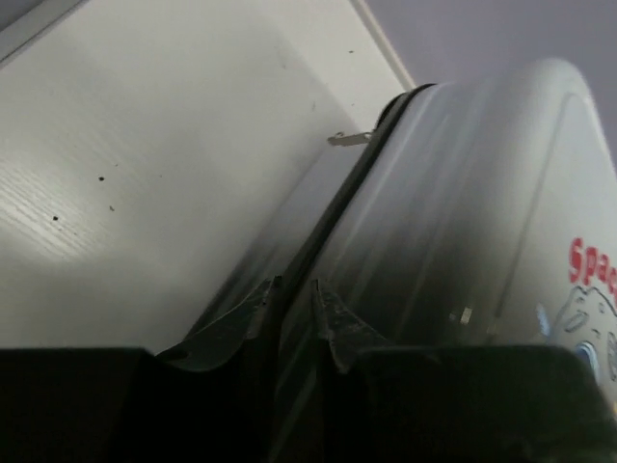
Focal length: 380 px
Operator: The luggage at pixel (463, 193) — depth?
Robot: About 18 cm from the camera.
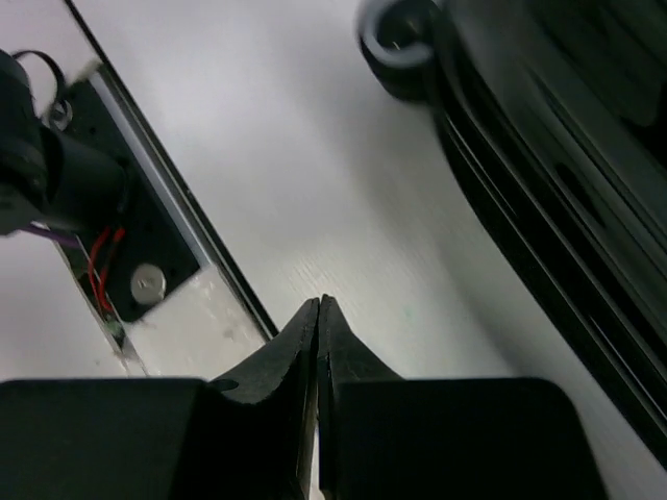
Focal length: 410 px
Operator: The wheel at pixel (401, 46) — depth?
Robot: About 26 cm from the camera.
